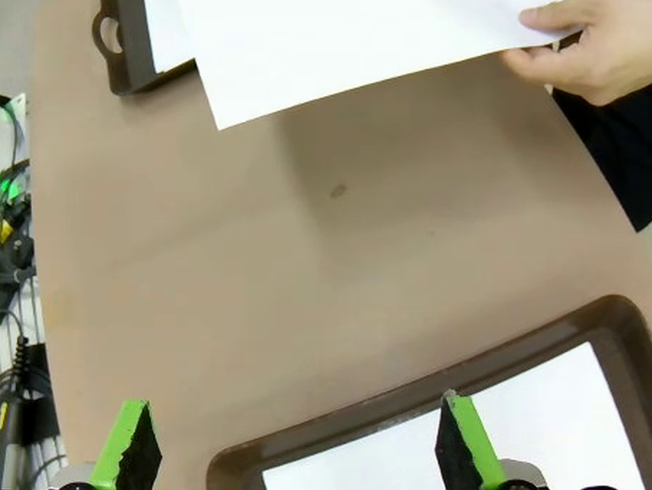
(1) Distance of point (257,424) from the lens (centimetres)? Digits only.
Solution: 39.8
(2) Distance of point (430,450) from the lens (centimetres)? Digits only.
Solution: 36.2
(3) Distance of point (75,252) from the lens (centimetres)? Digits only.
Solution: 49.2
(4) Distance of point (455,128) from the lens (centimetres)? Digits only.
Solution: 42.8
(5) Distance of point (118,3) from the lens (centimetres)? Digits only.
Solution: 60.7
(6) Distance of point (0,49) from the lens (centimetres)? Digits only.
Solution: 185.4
